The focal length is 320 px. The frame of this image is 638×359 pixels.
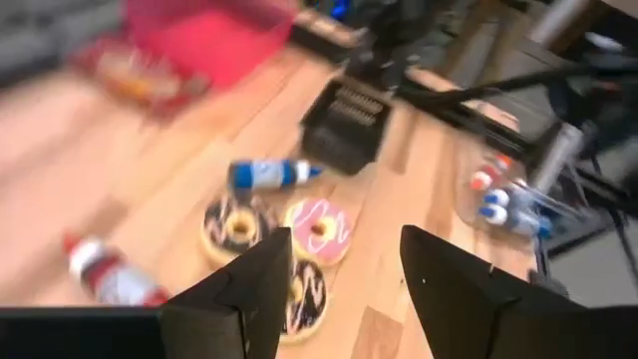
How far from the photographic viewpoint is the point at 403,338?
342mm

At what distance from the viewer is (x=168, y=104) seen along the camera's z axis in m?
0.436

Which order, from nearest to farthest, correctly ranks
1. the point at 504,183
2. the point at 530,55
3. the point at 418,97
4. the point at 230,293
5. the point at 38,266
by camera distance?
the point at 230,293
the point at 38,266
the point at 504,183
the point at 418,97
the point at 530,55

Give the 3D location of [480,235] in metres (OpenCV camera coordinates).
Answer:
(0.239, 0.080, 0.479)

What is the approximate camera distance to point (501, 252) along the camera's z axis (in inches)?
18.49

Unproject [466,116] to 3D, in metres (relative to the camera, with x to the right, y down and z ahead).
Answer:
(0.298, -0.136, 0.660)

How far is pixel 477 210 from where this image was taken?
1.621 feet

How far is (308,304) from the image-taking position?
0.303 m

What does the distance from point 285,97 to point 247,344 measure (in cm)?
52.1

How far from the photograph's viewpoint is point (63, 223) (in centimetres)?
30.9

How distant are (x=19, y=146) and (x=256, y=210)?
0.873 feet

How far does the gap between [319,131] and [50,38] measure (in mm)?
399

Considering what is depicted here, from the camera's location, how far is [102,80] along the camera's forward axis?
42.9cm

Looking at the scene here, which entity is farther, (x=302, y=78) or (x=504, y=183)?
(x=302, y=78)

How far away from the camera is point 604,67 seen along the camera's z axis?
504mm

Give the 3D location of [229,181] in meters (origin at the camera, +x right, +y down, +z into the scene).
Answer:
(-0.107, -0.001, 0.379)

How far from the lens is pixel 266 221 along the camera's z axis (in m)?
0.348

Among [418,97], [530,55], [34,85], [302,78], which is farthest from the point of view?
[530,55]

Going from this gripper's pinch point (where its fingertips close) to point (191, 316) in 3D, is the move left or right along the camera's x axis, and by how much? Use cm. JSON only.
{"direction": "left", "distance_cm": 2.6}

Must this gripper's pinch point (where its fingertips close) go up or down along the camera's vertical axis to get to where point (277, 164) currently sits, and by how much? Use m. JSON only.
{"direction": "up", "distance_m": 0.042}

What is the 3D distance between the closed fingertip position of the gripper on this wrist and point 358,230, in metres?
0.312

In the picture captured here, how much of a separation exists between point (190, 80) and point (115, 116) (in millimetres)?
120

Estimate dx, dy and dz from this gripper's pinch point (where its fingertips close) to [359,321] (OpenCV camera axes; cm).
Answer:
(3.0, 12.8, 23.0)

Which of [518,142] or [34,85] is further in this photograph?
[518,142]

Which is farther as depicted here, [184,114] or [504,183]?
[504,183]

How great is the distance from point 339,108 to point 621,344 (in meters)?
0.538

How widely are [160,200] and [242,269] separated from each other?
32.6 cm
